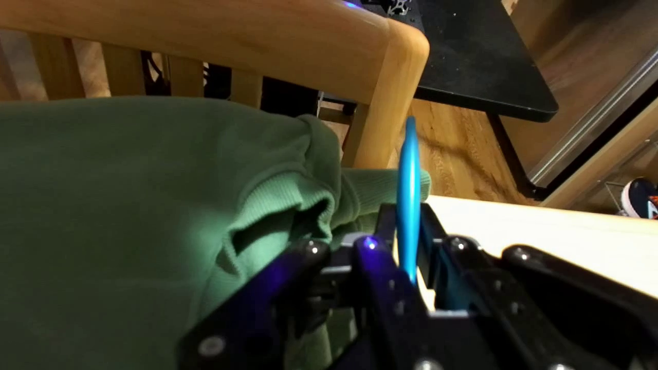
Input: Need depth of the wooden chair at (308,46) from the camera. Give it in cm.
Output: 25.6 centimetres, roughly.
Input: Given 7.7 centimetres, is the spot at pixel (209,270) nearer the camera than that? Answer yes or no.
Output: no
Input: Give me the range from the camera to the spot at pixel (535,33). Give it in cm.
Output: Estimated at 178.0 centimetres.
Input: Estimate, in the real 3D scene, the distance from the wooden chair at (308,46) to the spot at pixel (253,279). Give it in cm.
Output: That's roughly 19.4 centimetres.
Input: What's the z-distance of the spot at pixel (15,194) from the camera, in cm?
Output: The spot at pixel (15,194) sits about 15.4 centimetres away.
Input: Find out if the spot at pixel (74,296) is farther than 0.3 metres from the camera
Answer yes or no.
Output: no
